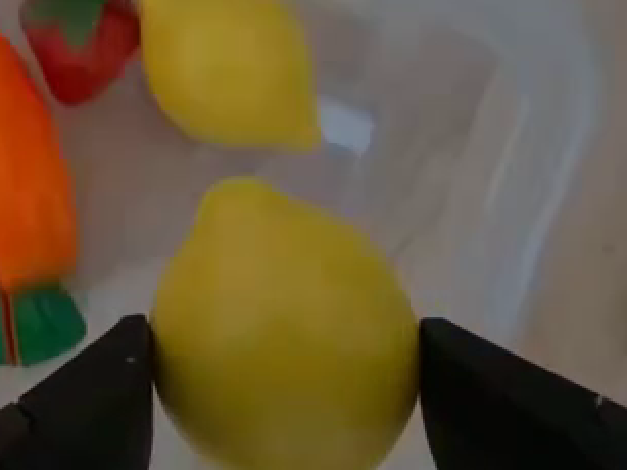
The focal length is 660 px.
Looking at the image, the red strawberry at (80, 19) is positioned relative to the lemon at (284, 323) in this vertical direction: up.
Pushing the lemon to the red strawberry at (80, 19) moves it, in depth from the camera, farther
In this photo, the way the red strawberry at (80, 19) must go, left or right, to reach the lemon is right.
